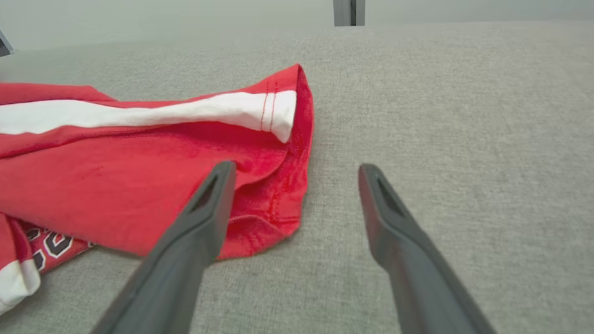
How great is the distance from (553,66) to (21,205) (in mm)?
366

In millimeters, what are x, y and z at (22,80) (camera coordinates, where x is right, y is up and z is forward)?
(-332, 104, 367)

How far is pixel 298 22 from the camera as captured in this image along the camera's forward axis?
65.9 centimetres

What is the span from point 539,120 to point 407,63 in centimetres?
11.0

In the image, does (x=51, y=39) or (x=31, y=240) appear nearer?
(x=31, y=240)

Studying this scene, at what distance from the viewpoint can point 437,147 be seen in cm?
18.6

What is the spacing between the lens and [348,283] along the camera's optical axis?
0.14 metres

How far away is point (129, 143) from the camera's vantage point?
0.573 ft

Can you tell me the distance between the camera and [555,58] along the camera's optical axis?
24.7 centimetres

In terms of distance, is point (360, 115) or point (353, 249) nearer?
point (353, 249)

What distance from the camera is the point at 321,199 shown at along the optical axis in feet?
0.56

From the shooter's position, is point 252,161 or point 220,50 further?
point 220,50

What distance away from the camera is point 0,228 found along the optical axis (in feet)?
0.51

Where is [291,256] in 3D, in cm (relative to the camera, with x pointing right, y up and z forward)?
(-0.2, -4.2, 15.1)

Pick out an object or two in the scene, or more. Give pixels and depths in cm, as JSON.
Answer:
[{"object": "shorts", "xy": [83, 184], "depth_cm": 16.0}]

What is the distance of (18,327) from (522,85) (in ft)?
1.11

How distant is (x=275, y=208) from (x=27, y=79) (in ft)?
1.31

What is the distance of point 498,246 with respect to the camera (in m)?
0.14
